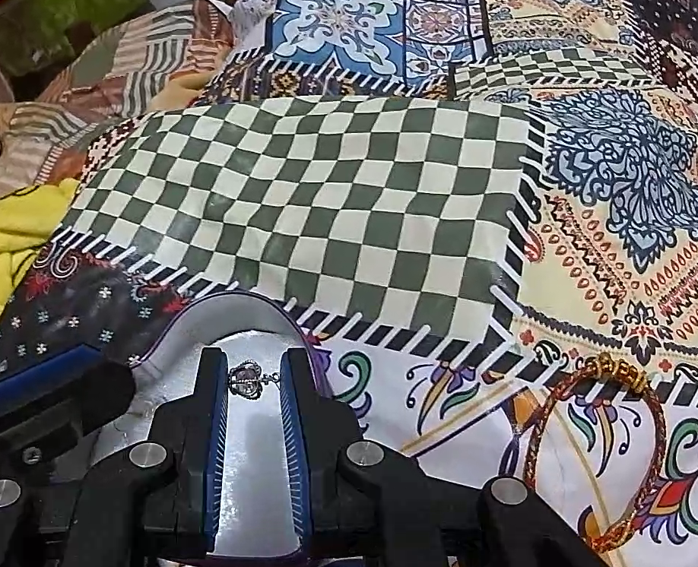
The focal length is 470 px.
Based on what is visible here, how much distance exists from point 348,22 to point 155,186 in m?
0.273

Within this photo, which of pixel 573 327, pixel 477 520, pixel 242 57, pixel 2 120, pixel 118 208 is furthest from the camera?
pixel 2 120

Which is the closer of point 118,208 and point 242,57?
point 118,208

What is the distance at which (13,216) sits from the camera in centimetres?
32.5

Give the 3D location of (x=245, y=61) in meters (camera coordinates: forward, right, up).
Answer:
(0.398, -0.090, 0.209)

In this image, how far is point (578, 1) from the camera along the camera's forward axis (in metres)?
0.385

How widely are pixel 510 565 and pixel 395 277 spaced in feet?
0.426

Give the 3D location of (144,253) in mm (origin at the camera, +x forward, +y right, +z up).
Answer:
(217, -101, 14)

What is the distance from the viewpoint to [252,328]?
0.562 feet

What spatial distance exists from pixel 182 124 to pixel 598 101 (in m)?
0.234

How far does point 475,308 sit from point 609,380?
2.18 inches

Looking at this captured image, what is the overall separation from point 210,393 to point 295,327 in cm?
6.9

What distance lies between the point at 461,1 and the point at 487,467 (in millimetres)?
451

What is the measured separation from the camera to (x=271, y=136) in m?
0.240

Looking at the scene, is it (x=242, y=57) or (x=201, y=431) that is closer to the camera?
(x=201, y=431)

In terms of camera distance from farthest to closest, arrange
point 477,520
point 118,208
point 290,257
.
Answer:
point 118,208
point 290,257
point 477,520

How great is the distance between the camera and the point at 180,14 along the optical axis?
2.523 feet

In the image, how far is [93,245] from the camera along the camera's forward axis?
0.216m

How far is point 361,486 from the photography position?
0.077 m

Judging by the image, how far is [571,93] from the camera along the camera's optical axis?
0.222 metres

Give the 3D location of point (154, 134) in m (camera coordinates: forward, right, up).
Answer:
(0.246, -0.111, 0.087)

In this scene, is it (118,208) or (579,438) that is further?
(118,208)

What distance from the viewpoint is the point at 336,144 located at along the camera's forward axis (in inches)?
8.67
